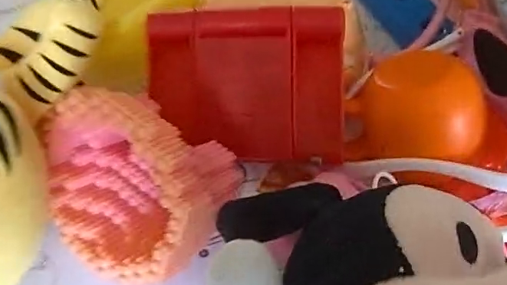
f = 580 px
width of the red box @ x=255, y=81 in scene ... 9.7 centimeters
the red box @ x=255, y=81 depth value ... 27.8 centimeters
